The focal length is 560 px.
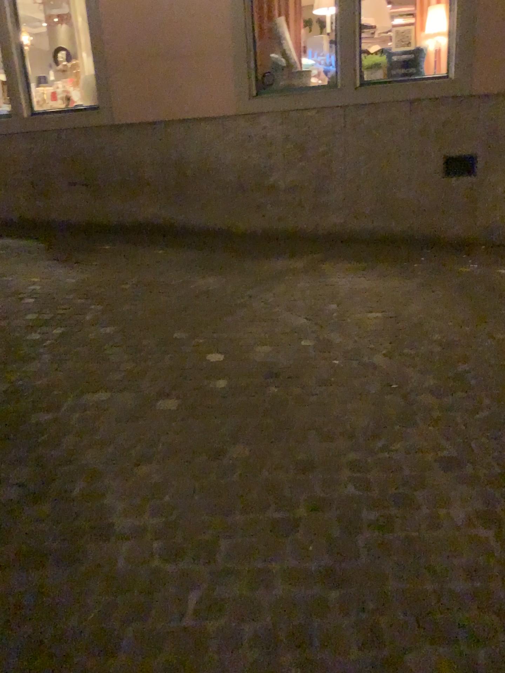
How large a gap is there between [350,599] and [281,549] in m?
0.26

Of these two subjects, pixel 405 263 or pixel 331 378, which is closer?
pixel 331 378

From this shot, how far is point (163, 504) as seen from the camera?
195 cm

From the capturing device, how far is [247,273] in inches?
184

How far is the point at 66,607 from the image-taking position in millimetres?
1553

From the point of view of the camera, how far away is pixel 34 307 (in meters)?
3.83

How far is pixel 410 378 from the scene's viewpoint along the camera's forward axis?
9.27 feet

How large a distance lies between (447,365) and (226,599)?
1849mm

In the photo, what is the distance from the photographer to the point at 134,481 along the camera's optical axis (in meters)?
2.08

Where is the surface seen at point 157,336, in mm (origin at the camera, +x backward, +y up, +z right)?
(-3381, -45, -566)

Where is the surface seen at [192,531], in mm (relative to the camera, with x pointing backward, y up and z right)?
(-1823, -660, -194)

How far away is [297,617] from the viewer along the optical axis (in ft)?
4.97

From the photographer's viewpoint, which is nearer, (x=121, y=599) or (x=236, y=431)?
(x=121, y=599)

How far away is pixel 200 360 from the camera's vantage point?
3070 mm

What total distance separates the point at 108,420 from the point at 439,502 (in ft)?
4.63

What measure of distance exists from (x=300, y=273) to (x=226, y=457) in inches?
105

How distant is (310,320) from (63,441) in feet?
5.98

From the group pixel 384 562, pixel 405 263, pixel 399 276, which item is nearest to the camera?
pixel 384 562

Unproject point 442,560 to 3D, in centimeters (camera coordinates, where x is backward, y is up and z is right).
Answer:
(-169, -70, 58)

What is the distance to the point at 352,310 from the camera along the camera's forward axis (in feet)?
12.5

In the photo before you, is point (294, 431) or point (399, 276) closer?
point (294, 431)

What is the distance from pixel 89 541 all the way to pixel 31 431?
0.80 m

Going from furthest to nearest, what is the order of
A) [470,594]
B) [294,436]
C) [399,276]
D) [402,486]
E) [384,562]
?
[399,276] > [294,436] > [402,486] > [384,562] > [470,594]
